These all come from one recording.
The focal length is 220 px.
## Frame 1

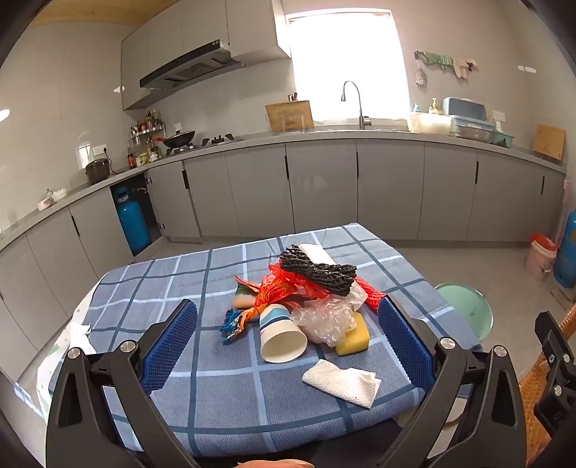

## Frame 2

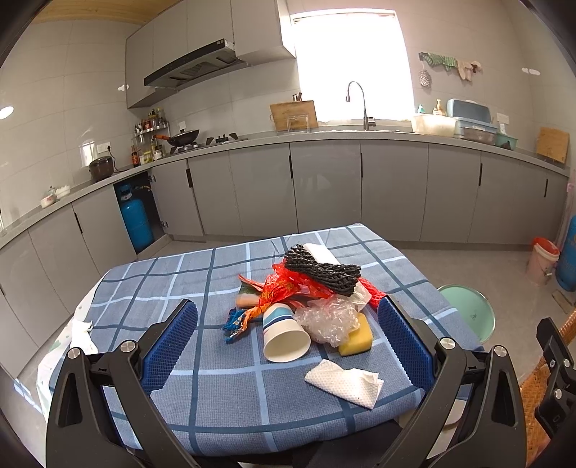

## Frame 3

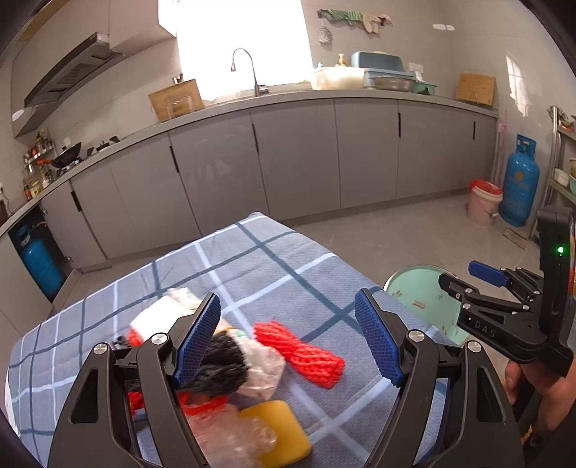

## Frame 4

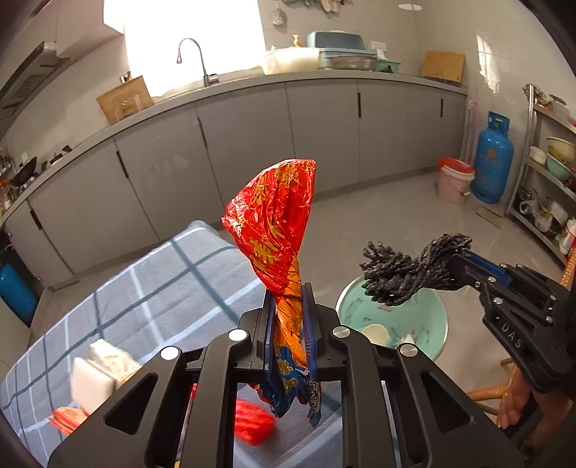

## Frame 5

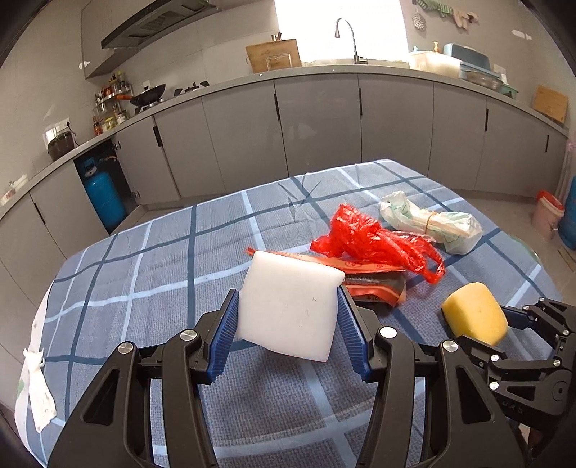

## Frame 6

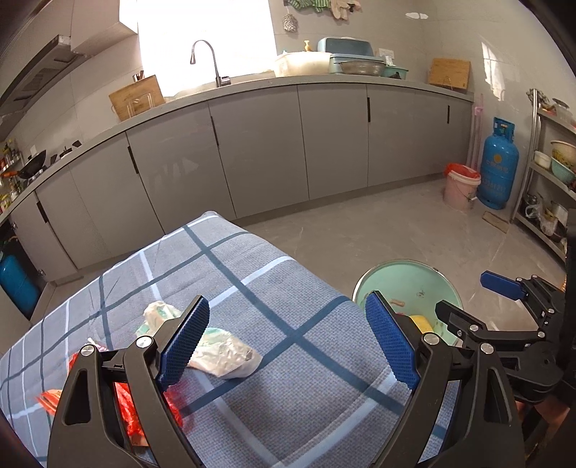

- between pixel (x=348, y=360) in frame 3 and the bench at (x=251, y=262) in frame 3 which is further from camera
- The bench at (x=251, y=262) in frame 3.
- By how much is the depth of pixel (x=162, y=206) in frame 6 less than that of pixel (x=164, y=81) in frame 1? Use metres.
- 0.44 m.
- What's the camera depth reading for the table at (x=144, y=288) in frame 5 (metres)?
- Around 0.27 m.
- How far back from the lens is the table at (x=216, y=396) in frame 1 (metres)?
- Around 0.25 m.
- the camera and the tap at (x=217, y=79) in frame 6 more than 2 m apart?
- No.
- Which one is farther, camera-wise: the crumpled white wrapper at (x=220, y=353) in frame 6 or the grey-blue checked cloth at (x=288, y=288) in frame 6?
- The grey-blue checked cloth.
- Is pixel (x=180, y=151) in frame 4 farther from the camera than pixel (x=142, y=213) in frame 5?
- No.
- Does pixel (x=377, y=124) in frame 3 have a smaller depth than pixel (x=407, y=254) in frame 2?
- Yes.
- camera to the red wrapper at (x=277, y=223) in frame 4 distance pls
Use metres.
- Around 0.09 m.
